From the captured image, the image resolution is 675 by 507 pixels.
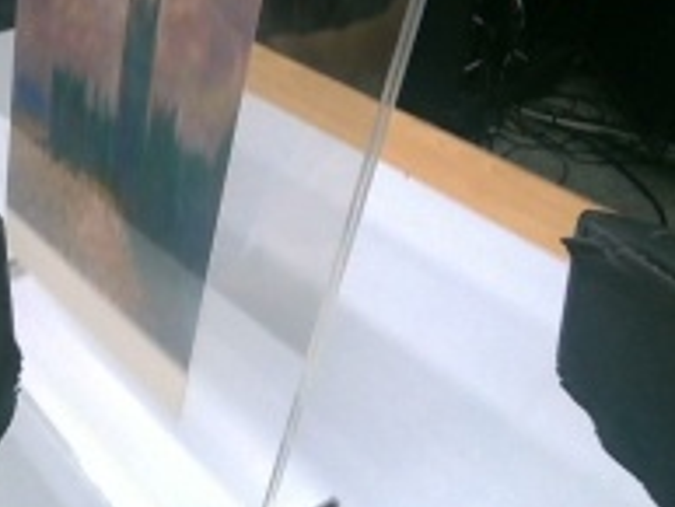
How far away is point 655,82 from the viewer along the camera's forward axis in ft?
6.19

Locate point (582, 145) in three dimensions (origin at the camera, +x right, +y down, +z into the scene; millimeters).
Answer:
(594, -272, 1979)

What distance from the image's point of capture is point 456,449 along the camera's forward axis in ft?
1.16

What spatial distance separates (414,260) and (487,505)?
15.9 centimetres

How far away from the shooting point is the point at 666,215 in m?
1.76

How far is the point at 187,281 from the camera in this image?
0.24 meters

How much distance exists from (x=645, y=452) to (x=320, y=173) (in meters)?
0.12

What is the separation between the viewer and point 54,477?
0.31m

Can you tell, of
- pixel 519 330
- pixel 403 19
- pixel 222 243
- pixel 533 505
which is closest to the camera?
pixel 403 19

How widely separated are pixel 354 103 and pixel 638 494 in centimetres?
24.6

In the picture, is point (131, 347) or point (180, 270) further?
point (131, 347)

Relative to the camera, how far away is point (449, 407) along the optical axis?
37.3 centimetres

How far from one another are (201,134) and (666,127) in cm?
187.5

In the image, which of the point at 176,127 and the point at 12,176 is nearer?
the point at 176,127

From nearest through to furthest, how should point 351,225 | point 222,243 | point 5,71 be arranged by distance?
1. point 351,225
2. point 222,243
3. point 5,71

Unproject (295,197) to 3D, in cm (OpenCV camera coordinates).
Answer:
(-1.2, -1.5, 20.4)

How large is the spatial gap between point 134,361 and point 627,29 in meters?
1.90

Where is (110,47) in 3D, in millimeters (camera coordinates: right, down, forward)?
(-76, -69, 244)

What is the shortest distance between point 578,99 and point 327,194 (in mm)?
2107

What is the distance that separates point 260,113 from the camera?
206mm

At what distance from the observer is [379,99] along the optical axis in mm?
180

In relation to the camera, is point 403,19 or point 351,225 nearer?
point 403,19

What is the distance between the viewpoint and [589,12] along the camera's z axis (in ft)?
6.60
